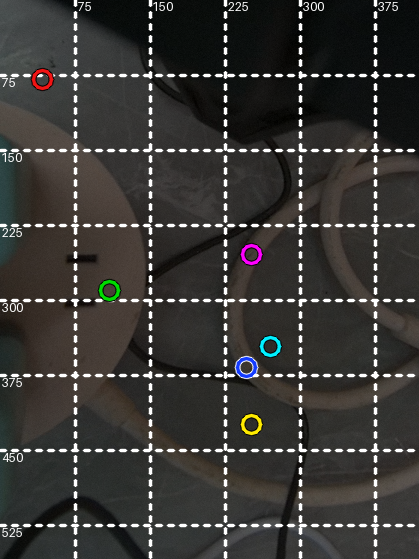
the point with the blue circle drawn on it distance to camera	18.8 cm.
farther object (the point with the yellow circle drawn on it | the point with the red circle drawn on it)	The point with the yellow circle drawn on it.
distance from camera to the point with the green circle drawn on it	13.4 cm.
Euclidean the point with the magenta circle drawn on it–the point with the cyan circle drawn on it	4.2 cm.
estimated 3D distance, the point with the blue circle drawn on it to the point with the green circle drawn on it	7.2 cm.
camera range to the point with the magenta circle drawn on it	18.2 cm.
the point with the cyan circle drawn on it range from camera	20.2 cm.
